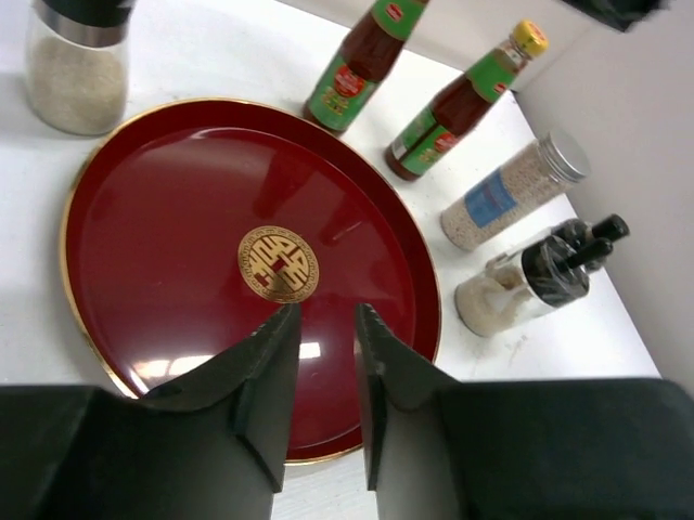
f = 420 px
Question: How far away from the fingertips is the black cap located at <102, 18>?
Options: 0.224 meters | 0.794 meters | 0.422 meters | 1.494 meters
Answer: 0.224 meters

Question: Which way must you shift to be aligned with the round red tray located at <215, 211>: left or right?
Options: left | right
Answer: left

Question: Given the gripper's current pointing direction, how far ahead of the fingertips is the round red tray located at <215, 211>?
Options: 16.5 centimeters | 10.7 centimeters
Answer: 16.5 centimeters

